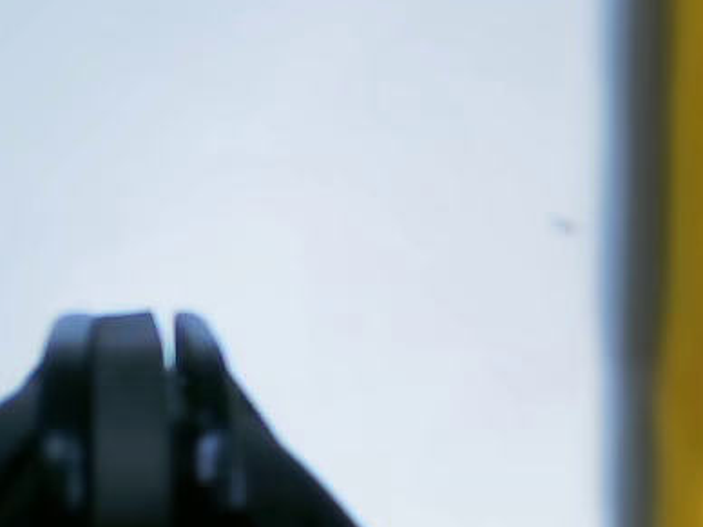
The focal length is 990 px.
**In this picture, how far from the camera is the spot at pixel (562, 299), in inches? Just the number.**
8.3

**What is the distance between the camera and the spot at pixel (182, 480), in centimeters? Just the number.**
9.2

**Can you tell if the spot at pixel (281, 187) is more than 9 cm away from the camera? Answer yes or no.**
yes

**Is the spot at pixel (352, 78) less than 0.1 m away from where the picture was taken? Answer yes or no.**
no

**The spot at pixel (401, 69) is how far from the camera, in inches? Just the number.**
8.4

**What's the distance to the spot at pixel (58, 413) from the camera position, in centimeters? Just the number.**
9.3

